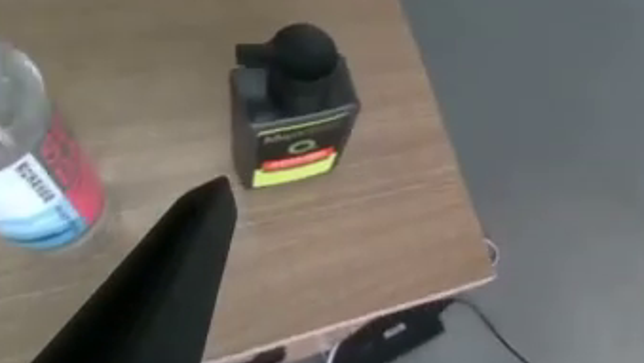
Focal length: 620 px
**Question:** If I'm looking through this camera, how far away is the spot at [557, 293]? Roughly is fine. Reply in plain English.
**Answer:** Depth: 128 centimetres.

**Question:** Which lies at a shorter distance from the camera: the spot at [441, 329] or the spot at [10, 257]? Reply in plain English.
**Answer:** The spot at [10, 257] is nearer.

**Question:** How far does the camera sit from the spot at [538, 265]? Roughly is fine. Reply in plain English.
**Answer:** I'd estimate 129 centimetres.

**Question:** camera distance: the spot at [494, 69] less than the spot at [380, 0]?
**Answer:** No.

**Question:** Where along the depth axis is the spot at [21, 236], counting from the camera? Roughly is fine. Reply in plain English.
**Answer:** The depth is 31 centimetres.

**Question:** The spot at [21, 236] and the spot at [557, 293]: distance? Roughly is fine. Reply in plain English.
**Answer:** Estimated: 118 centimetres.

